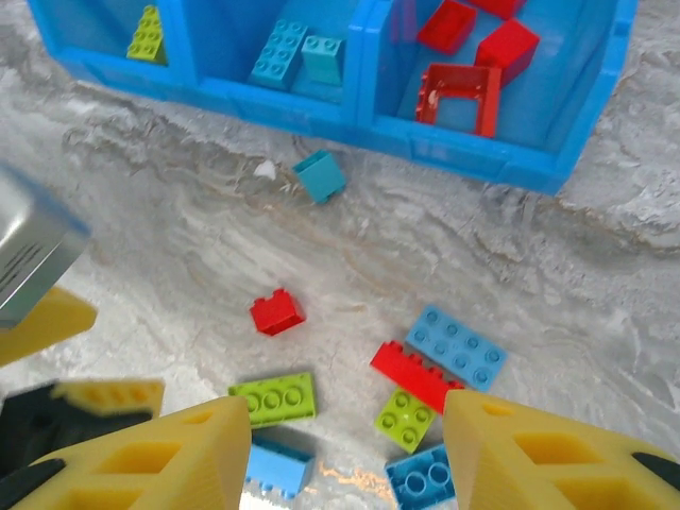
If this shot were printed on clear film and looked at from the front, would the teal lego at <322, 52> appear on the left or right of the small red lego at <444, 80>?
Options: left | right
left
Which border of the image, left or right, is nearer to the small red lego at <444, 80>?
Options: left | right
right
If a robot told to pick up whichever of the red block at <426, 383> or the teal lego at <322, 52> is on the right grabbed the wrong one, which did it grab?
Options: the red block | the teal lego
the teal lego
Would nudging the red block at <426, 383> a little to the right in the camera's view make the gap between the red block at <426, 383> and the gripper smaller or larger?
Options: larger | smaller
larger
